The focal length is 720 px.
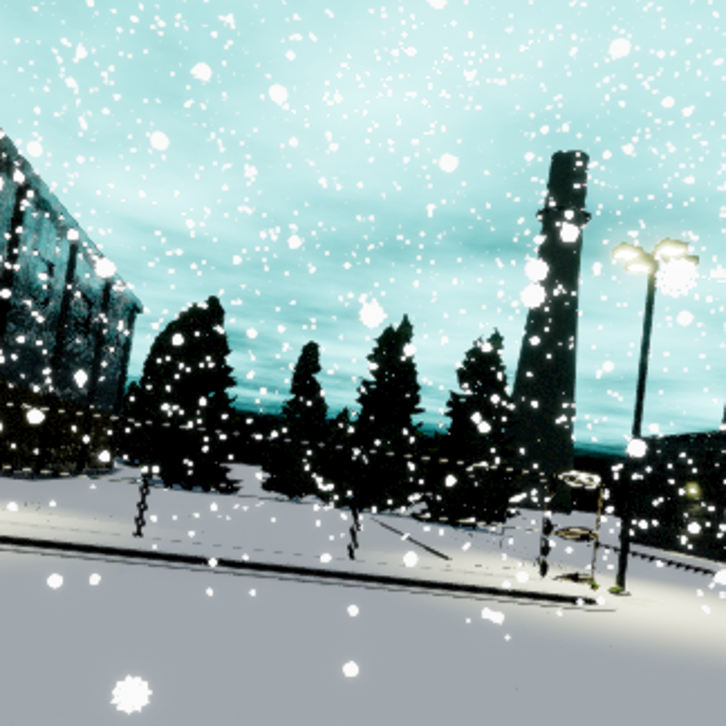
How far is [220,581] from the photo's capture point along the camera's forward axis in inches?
576

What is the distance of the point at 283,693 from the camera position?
7.77m

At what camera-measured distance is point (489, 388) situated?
46.1m

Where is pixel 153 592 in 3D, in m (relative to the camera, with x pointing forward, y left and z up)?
(12.63, 3.76, -4.20)

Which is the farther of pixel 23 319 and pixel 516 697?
pixel 23 319

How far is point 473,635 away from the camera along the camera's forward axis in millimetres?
12214

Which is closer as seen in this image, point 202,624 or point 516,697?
point 516,697

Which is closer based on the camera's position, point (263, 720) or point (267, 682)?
point (263, 720)

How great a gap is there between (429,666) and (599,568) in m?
21.3

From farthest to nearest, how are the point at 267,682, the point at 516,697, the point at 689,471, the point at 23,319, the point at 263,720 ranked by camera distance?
the point at 689,471 → the point at 23,319 → the point at 516,697 → the point at 267,682 → the point at 263,720

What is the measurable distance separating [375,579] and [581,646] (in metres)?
5.51

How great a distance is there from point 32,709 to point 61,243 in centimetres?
4473

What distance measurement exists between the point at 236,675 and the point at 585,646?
278 inches

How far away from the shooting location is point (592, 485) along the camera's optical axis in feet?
70.8

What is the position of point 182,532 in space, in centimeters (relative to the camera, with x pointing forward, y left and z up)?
(2066, 525, -505)

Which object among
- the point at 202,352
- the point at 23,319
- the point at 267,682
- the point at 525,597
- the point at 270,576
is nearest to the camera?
the point at 267,682

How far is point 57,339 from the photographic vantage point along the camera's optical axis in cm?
4771

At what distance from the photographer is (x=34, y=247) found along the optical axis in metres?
42.3

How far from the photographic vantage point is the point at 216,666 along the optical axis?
336 inches

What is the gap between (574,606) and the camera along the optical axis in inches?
656

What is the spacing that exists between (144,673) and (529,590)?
11.3 meters

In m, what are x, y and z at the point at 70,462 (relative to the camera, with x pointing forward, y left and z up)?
(54.19, 22.02, -7.86)

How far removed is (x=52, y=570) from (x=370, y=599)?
6.32 m
